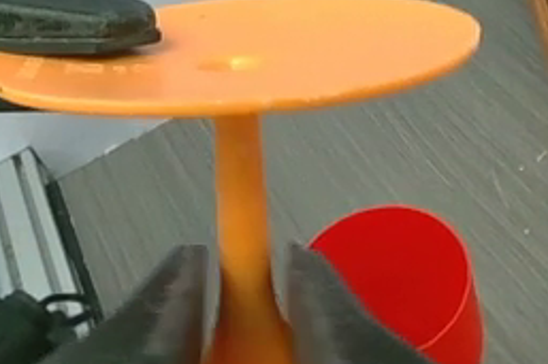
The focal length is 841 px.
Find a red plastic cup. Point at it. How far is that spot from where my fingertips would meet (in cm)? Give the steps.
Where the fingertips would meet: pixel (243, 267), depth ≈ 14.9 cm
Red plastic cup: pixel (403, 286), depth ≈ 41.5 cm
Forward = object depth − fingertip depth = 41.5 − 14.9 = 26.6 cm
Right of the fingertips ≈ 7.6 cm
Down from the fingertips ≈ 4.1 cm
Distance = √(forward² + right² + down²) = √(26.6² + 7.6² + 4.1²) = 28.0 cm
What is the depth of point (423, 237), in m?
0.390
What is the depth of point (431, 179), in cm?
61.0
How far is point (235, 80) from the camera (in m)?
0.118
